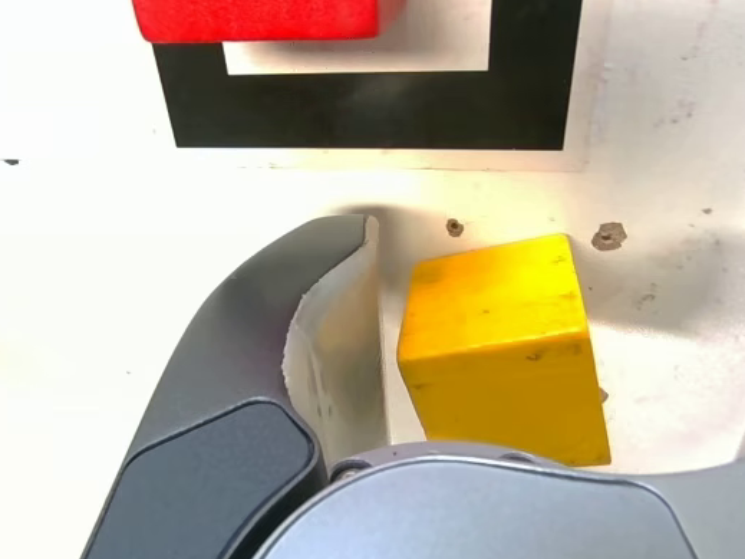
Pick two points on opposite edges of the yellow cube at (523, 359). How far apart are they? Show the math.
Actual span: about 3.9 cm
Opposite edges: (405, 381), (590, 347)
Span in the image = sqrt((590 - 405)^2 + (381 - 347)^2) = 188 px
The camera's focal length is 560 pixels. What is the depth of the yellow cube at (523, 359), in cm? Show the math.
Distance = focal length * actual span / span in the image = 560 * 3.9 / 188 = 11.6 cm
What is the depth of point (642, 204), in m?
0.14
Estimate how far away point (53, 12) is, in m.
0.14
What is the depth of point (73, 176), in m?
0.16
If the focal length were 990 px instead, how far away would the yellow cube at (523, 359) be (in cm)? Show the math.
Distance = focal length * actual span / span in the image = 990 * 3.9 / 188 = 20.5 cm
